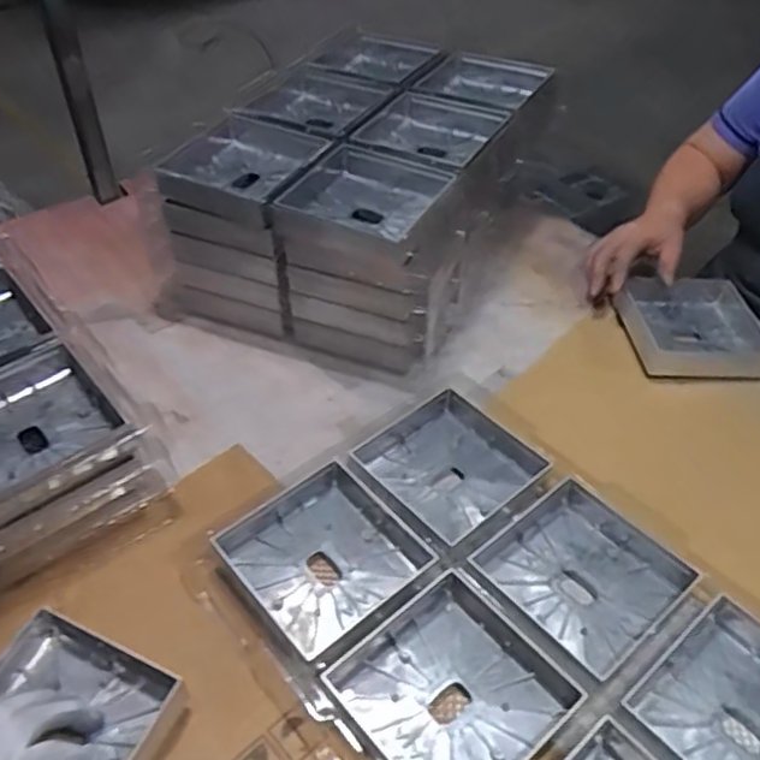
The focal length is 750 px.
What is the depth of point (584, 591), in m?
0.59
